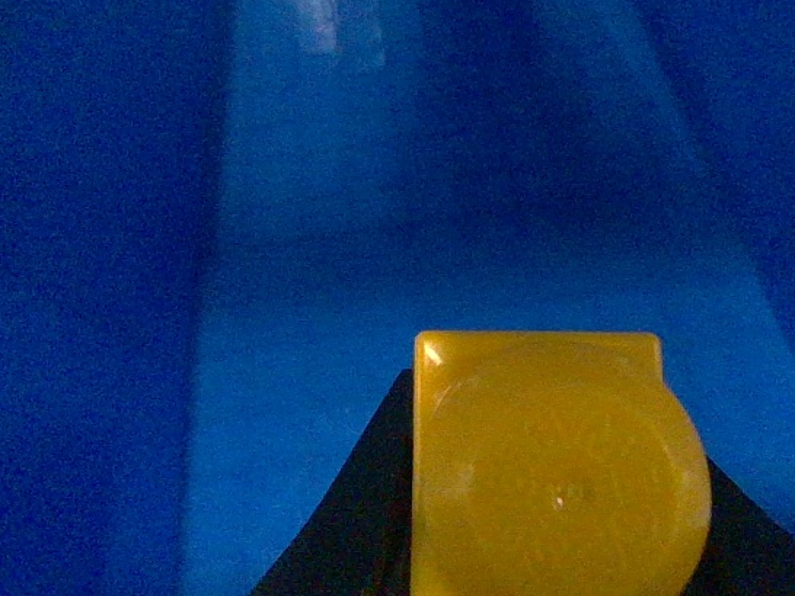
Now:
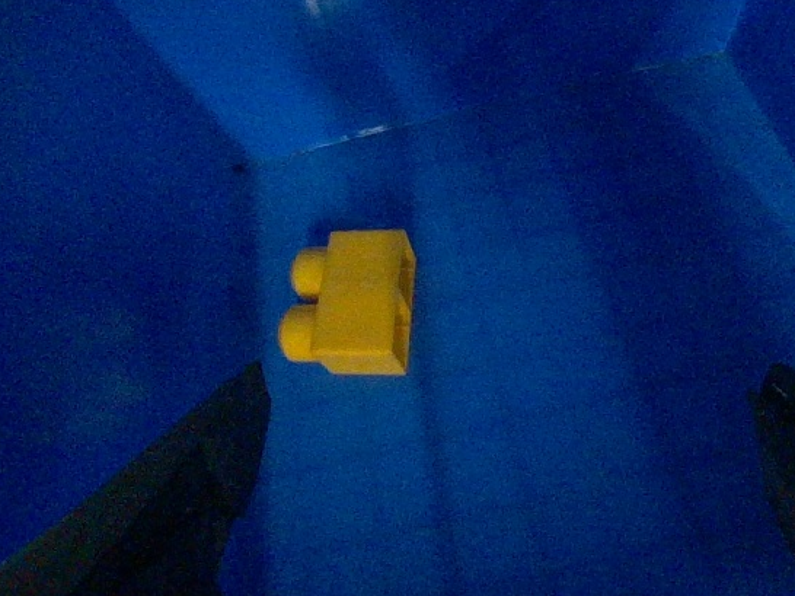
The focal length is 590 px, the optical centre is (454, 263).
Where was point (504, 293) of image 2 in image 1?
[419, 68]
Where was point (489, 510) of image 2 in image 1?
[389, 187]
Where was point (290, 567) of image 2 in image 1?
[246, 215]
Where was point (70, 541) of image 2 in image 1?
on the gripper
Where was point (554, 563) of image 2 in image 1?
[428, 216]
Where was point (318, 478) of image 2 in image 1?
[271, 166]
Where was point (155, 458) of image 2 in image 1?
on the gripper
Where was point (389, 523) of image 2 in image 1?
[318, 193]
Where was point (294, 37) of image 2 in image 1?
out of view
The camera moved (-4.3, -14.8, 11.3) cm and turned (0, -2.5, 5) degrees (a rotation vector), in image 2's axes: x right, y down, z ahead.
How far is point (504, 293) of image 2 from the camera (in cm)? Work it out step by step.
Same point in image 1: (419, 68)
Lens distortion: small
With the camera's turn undone = (419, 68) rotated by (0, 2.5, -5) degrees = (428, 71)
Shift in y = 71 - 293 = -222 px
Pixels from centre = 71 - 263 = -192 px
Depth = (focal length · move down - pixels from centre · move ahead) / shift = (590 · (-14.8) - (-192) · 11.3) / (-222) = (-8732 - (-2169.6)) / (-222) = -6562.4 / (-222) = 29.6 cm
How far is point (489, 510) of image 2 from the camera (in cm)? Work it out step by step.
Same point in image 1: (389, 187)
Lens distortion: small
With the camera's turn undone = (389, 187) rotated by (0, 2.5, -5) degrees = (409, 192)
Shift in y = 192 - 510 = -318 px
Pixels from centre = 192 - 263 = -71 px
Depth = (focal length · move down - pixels from centre · move ahead) / shift = (590 · (-14.8) - (-71) · 11.3) / (-318) = (-8732 - (-802.3)) / (-318) = -7929.7 / (-318) = 24.9 cm
